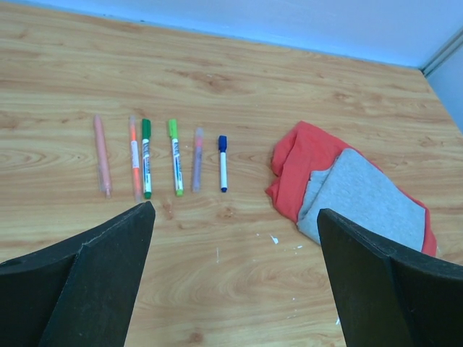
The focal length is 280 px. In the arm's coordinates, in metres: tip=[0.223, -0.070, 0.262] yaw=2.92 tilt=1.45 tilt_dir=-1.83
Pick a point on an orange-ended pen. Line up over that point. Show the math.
Orange-ended pen: pixel (134, 144)
Where the gripper would land: (178, 293)
Error right in the image: about -0.096 m
Error up in the image: about 0.205 m
Image right, in the arm's axes = (cos(yaw), sin(yaw)) = (cos(2.92), sin(2.92)) = (-0.976, 0.220)
Image up, in the arm's axes = (-sin(yaw), cos(yaw)) = (-0.220, -0.976)
Move = error right * image right + error up * image up = -0.096 * (-0.976, 0.220) + 0.205 * (-0.220, -0.976) = (0.049, -0.221) m
New position = tip + move = (0.223, -0.070) + (0.049, -0.221) = (0.272, -0.291) m
Length of the move = sqrt(0.049^2 + (-0.221)^2) = 0.226 m
Lined up to begin with (within 0.02 m)? 0.226 >= 0.02, so no
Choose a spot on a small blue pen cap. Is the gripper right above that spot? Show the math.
Small blue pen cap: pixel (222, 139)
Where the gripper would land: (178, 293)
Error right in the image: about 0.040 m
Error up in the image: about 0.248 m
Image right, in the arm's axes = (cos(yaw), sin(yaw)) = (cos(2.92), sin(2.92)) = (-0.976, 0.220)
Image up, in the arm's axes = (-sin(yaw), cos(yaw)) = (-0.220, -0.976)
Move = error right * image right + error up * image up = 0.040 * (-0.976, 0.220) + 0.248 * (-0.220, -0.976) = (-0.094, -0.233) m
New position = tip + move = (0.223, -0.070) + (-0.094, -0.233) = (0.129, -0.303) m
Length of the move = sqrt((-0.094)^2 + (-0.233)^2) = 0.251 m
Lined up (within 0.02 m)? 0.251 >= 0.02, so no
